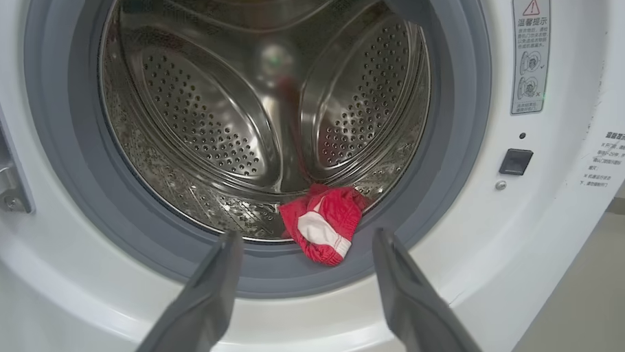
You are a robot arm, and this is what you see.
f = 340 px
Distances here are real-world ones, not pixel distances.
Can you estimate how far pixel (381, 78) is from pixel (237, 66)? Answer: 23.5 cm
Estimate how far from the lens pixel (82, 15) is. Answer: 19.8 cm
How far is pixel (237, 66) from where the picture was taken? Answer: 55.2 cm
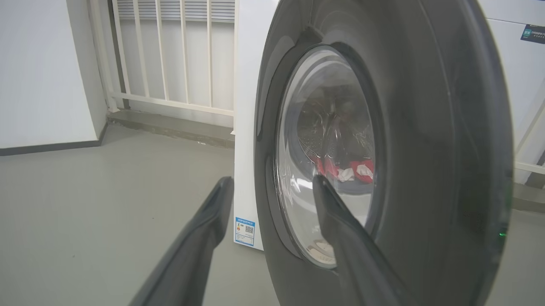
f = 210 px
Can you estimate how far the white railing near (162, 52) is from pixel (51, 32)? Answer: 58.0 cm
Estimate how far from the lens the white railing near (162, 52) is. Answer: 138.2 cm
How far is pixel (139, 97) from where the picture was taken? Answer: 158.1 cm
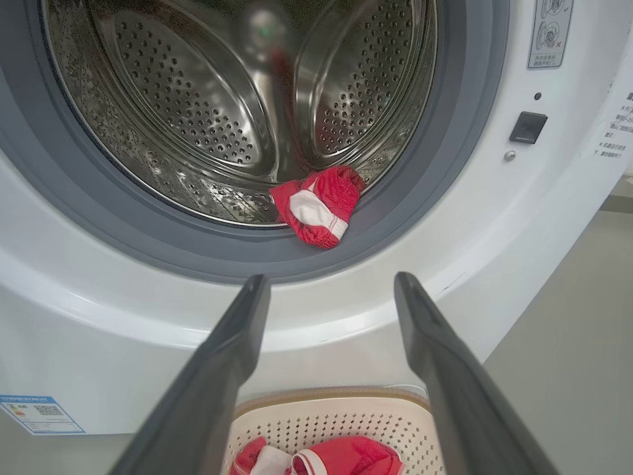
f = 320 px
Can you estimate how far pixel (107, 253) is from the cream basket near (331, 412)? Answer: 31.5 cm
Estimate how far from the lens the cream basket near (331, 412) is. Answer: 40.4 cm
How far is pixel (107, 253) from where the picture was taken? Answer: 26.3 cm
